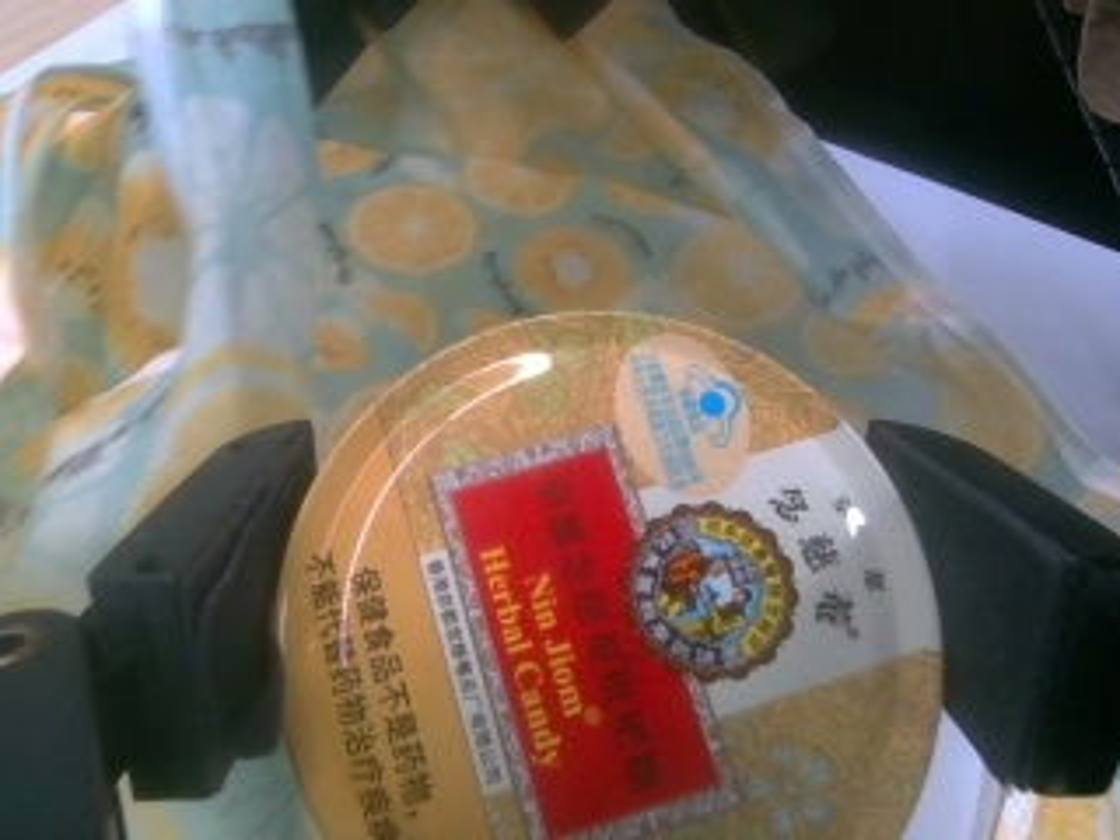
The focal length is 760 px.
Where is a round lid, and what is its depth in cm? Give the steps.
Position in the image: (610, 607)
Edges: (285, 575), (925, 575)
Span in pixels = 925 - 285 = 640 px
True span ≈ 6.1 cm
Depth = focal length * true span / span in pixels = 760 * 6.1 / 640 = 7.2 cm
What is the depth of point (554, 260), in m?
0.284
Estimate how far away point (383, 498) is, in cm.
7.2
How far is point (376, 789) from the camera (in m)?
0.066
